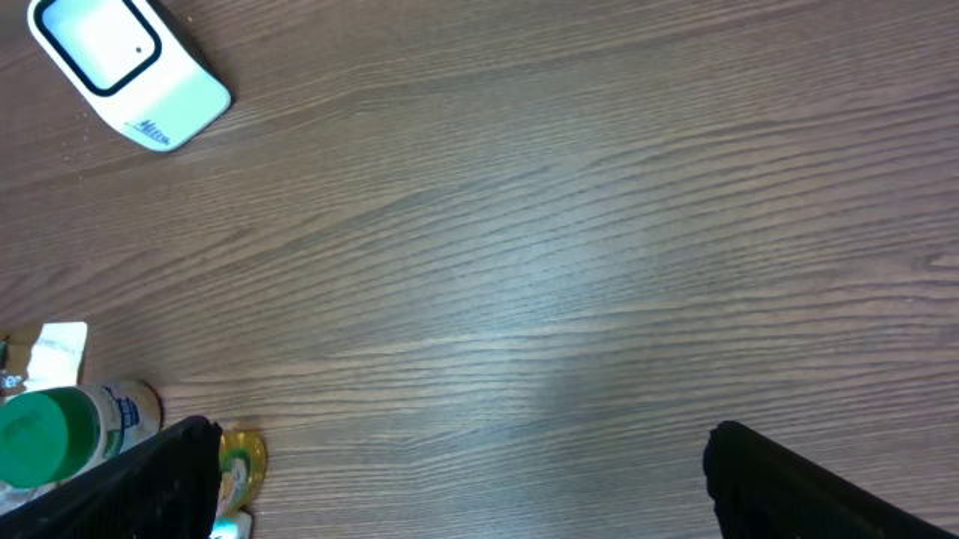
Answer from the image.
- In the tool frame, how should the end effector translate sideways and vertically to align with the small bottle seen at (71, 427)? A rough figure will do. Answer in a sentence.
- To center the small bottle seen at (71, 427) on the tool axis, the gripper moves 28 cm left and 17 cm down.
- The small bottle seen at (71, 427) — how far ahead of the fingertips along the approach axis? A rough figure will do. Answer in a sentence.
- For the fingertips to be even with the small bottle seen at (71, 427), the arm must advance 19 cm.
